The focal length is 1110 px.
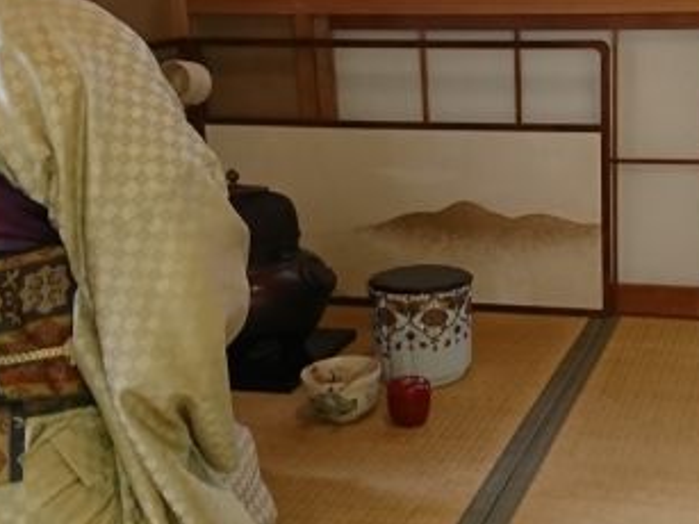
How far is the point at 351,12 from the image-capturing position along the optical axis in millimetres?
3087

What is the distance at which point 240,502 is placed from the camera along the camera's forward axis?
178cm

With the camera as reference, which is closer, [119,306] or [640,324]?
[119,306]

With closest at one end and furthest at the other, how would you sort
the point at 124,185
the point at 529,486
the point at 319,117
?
the point at 124,185 < the point at 529,486 < the point at 319,117

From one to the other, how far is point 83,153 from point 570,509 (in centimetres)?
103

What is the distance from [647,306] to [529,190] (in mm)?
469

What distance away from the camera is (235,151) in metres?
3.34

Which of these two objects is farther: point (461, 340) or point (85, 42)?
point (461, 340)

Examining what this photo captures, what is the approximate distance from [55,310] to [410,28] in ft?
6.14

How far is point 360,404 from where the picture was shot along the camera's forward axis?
2405 millimetres

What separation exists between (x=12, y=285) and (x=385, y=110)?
188cm

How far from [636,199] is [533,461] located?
1.12 meters

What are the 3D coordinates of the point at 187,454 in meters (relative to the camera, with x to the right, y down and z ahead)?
(-0.22, 0.27, 1.65)

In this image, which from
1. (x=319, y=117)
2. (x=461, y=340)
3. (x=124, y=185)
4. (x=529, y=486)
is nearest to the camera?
(x=124, y=185)

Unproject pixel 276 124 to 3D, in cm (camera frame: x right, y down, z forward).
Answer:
(-20, -40, 327)

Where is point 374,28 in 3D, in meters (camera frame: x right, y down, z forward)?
(0.08, -0.68, 3.26)

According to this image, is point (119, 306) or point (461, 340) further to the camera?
point (461, 340)

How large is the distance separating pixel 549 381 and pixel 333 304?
886mm

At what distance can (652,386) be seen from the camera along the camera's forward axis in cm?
250

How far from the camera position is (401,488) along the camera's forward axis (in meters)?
2.10

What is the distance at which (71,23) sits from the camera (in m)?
1.55

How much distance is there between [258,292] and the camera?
8.53ft

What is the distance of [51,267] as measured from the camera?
5.11 ft
